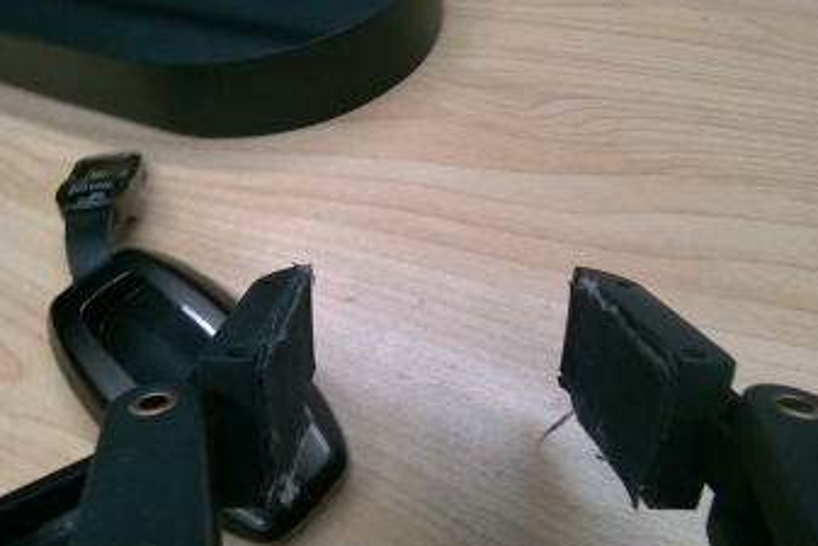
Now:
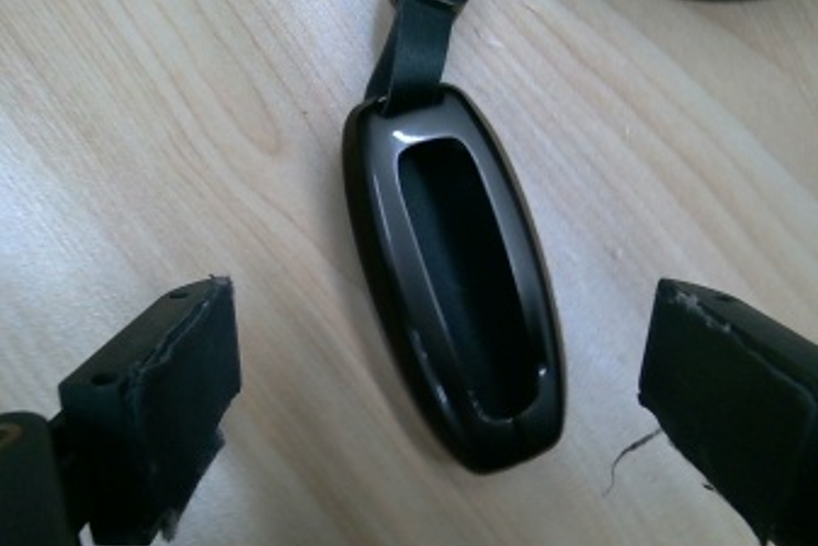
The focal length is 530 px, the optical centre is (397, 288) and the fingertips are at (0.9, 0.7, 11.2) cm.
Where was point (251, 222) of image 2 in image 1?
[1, 440]
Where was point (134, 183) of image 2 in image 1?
out of view
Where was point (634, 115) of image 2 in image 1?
[319, 200]
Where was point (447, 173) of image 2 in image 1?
[151, 309]
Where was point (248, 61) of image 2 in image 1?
out of view
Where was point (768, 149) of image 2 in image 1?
[447, 164]
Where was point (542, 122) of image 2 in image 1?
[243, 244]
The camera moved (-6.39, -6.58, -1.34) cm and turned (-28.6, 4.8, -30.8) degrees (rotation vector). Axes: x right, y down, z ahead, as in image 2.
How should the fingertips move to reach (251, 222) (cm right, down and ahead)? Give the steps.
In image 1: (1, 440)
Lens distortion: small
With the camera's turn undone = (1, 440) rotated by (28.6, -4.8, 30.8) degrees = (-62, -96)
Disparity in y = -96 - 222 = -318 px
Pixels from centre = -96 - 288 = -384 px
Depth = (focal length × move down - pixels from centre × move ahead) / disparity = (530 × (-6.58) - (-384) × (-1.34)) / (-318) = (-3487.4 - 514.56) / (-318) = -4001.96 / (-318) = 12.6 cm
Right of the camera = (x - centre x) × depth / focal length = (251 - 397) × 12.6 / 530 = -3.5 cm
Down from the camera = (y - centre y) × depth / focal length = (222 - 288) × 12.6 / 530 = -1.6 cm
From the fingertips = (right, down, depth) - fingertips = (-3.5, -1.6, 12.6) - (0.9, 0.7, 11.2) = (-4.4, -2.3, 1.4) cm
If I closed now, would that point be between the fingertips? no
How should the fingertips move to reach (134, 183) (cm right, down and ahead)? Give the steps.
In image 1: out of view, so can't triangulate
Estimated depth ≈ 12.2 cm
Right of the camera = (x - centre x) × depth / focal length = (134 - 397) × 12.2 / 530 = -6.1 cm
Down from the camera = (y - centre y) × depth / focal length = (183 - 288) × 12.2 / 530 = -2.4 cm
From the fingertips = (right, down, depth) - fingertips = (-6.1, -2.4, 12.2) - (0.9, 0.7, 11.2) = (-7.0, -3.1, 1.0) cm
If I closed now, would that point be between the fingertips? no
